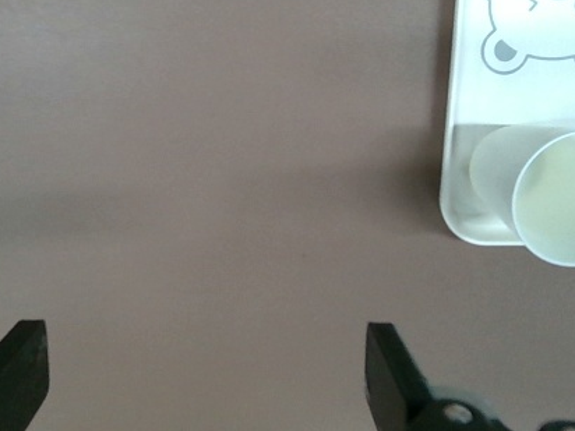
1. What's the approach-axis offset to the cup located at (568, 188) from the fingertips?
About 20.4 centimeters.
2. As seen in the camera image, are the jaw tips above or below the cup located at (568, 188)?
Below.
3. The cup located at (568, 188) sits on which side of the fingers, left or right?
Right.
